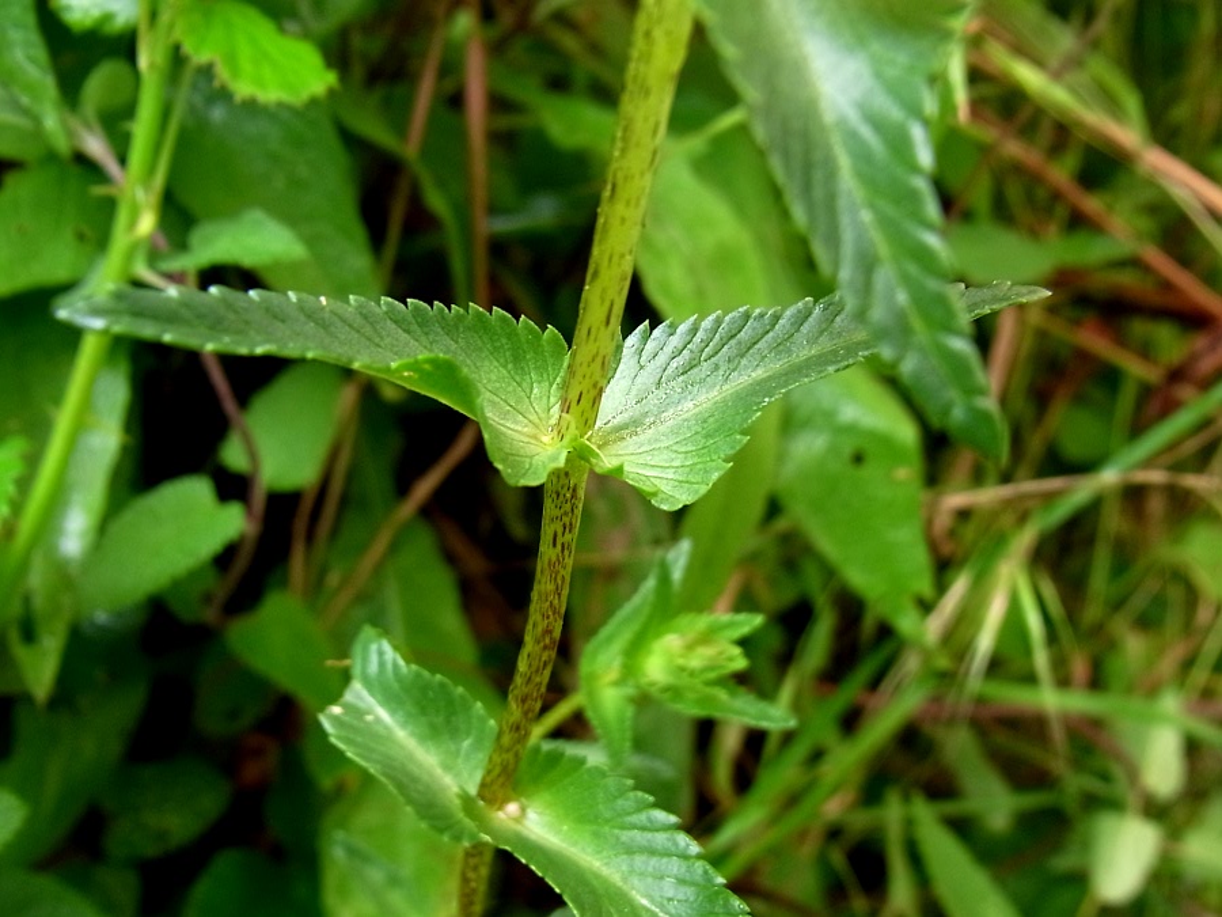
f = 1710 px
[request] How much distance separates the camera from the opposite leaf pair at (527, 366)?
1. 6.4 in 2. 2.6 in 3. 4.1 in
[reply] 1.
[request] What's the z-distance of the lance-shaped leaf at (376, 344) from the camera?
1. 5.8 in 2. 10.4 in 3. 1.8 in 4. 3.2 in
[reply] 1.
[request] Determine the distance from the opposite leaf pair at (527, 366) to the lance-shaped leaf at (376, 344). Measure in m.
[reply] 0.019 m
